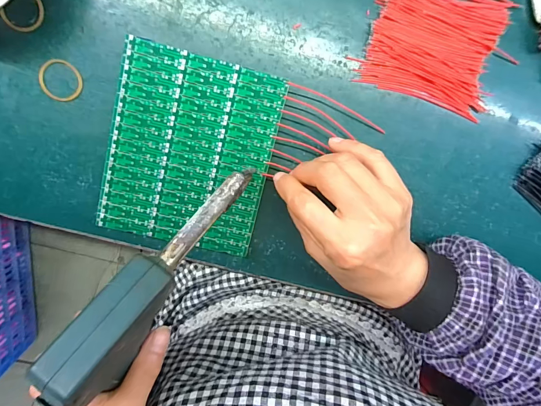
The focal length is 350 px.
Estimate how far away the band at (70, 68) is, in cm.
26.9
